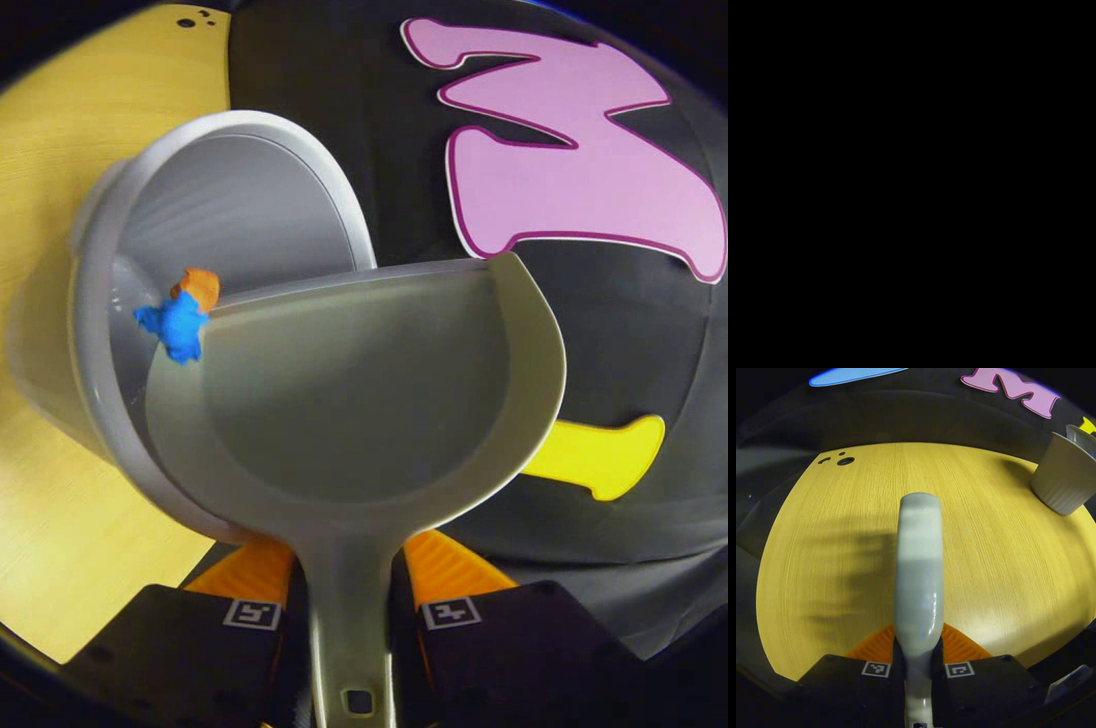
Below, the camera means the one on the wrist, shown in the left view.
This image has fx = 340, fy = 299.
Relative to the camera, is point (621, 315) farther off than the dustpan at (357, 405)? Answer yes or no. Yes.
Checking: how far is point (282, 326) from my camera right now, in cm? 16.3 cm.
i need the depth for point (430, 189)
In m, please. 0.270 m.
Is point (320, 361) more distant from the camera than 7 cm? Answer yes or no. Yes.
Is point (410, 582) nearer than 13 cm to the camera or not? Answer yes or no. Yes.
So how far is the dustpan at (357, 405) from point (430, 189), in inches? 9.9 in.
